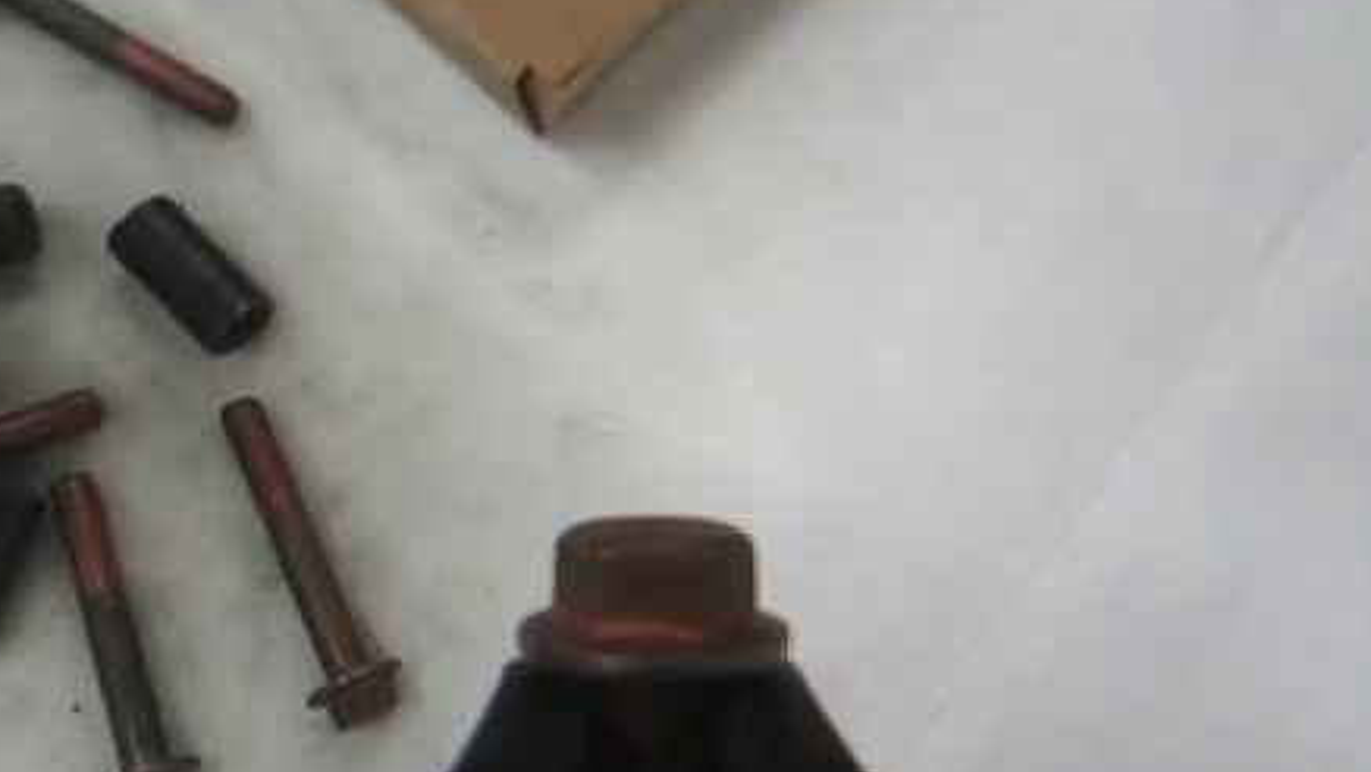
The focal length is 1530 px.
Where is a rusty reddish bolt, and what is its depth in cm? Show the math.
Pixel: (356, 691)
Edges: (268, 414), (366, 722)
Size in pixels = sqrt((366 - 268)**2 + (722 - 414)**2) = 323 px
Real size ~ 7.0 cm
Distance = focal length * real size / size in pixels = 1530 * 7.0 / 323 = 33.2 cm
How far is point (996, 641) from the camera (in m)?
0.330
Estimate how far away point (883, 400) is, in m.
0.341
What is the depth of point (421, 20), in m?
0.338
